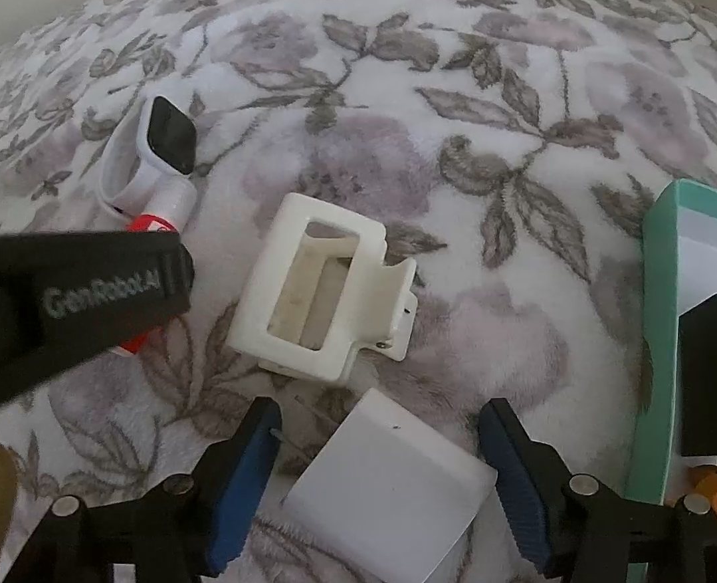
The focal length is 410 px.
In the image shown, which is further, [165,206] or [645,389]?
[165,206]

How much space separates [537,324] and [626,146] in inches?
3.96

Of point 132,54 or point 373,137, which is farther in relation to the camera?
point 132,54

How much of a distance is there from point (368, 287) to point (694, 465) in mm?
131

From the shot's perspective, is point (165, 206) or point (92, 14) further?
point (92, 14)

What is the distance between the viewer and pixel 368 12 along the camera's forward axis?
20.5 centimetres

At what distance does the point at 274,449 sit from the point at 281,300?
0.145 ft

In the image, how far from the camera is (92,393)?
14.1 centimetres

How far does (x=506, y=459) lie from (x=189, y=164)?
17.0 cm

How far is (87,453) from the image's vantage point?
5.18 inches

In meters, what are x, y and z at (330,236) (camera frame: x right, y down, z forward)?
(-0.009, -0.017, 0.125)

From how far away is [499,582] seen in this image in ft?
0.323

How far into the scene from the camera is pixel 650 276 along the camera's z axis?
119mm

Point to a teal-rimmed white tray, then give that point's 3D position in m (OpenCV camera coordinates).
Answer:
(662, 294), at (0.097, 0.001, 0.104)

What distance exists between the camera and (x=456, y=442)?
0.388ft

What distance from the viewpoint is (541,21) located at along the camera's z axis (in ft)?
0.612

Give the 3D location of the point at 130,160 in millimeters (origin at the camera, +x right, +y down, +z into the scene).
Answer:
(-118, -68, 180)

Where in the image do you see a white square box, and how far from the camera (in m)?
(389, 500), 0.097 m

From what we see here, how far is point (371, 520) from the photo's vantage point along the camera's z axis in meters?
0.096
